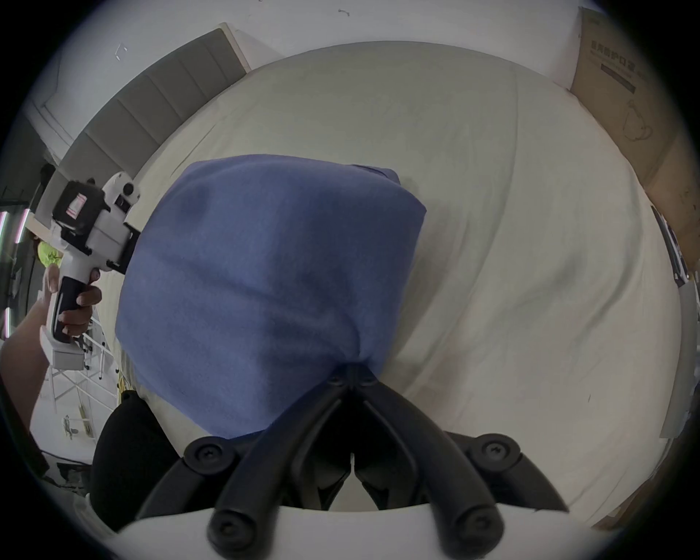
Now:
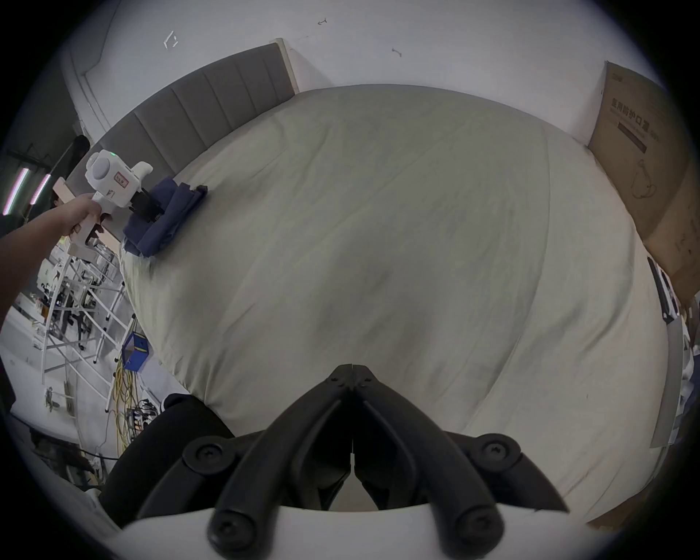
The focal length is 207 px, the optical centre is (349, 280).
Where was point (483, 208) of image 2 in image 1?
[409, 131]
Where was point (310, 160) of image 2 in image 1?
[225, 132]
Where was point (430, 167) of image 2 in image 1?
[346, 104]
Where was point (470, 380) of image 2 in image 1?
hidden
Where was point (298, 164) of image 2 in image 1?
[214, 140]
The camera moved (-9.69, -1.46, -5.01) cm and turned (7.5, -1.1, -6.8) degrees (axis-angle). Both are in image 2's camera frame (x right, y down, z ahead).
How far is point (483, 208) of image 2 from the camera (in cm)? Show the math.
In image 1: (409, 131)
Lens distortion: too large to triangulate
Depth ~ 21.3 cm
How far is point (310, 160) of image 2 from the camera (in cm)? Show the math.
In image 1: (225, 132)
Lens distortion: too large to triangulate
Depth ~ 32.0 cm
